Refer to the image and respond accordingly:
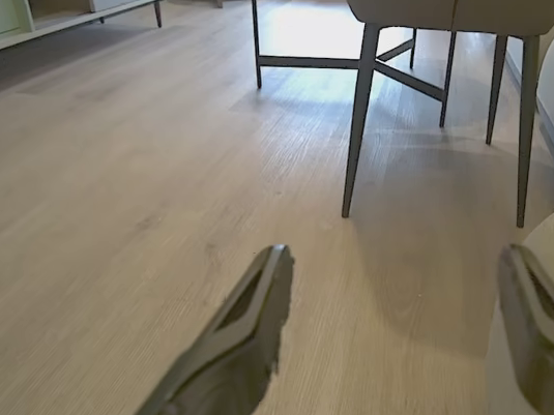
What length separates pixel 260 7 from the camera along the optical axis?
3.330m

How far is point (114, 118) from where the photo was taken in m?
1.652

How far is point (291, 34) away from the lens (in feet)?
8.706

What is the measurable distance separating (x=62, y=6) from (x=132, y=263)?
162.7 cm

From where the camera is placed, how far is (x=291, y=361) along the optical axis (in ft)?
2.509

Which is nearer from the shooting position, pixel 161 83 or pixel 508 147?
pixel 508 147

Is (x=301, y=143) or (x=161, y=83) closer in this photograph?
(x=301, y=143)

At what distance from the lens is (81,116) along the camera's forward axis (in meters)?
1.677

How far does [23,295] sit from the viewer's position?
95.5cm

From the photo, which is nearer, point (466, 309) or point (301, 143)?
point (466, 309)

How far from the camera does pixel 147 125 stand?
159.7cm

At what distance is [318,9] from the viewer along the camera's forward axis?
327.6cm

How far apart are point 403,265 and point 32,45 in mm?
2196

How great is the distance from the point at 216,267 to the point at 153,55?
5.238 ft

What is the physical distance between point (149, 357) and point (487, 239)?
642 mm

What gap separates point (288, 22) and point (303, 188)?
80.05 inches

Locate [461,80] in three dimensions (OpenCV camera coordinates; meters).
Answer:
(0.715, -0.500, 1.882)

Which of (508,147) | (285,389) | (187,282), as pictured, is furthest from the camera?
(508,147)

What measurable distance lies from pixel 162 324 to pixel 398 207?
1.746 feet

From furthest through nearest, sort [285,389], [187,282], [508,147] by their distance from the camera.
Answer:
[508,147] → [187,282] → [285,389]

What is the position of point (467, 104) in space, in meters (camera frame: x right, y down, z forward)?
(0.649, -0.356, 1.651)

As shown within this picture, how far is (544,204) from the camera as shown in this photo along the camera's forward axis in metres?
1.074

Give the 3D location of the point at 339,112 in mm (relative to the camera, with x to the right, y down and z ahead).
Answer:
(201, -309, 1640)
